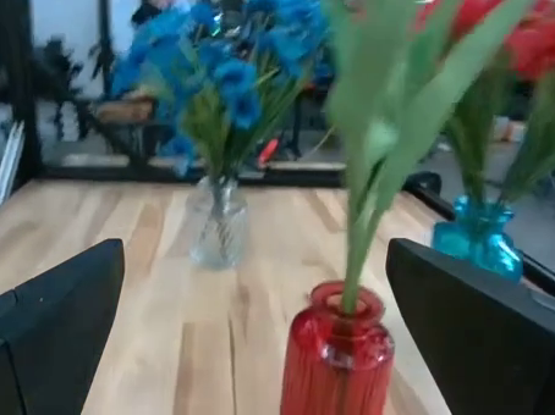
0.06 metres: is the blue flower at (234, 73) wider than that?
No.
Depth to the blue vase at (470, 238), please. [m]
0.341
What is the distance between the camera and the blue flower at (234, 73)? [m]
0.347
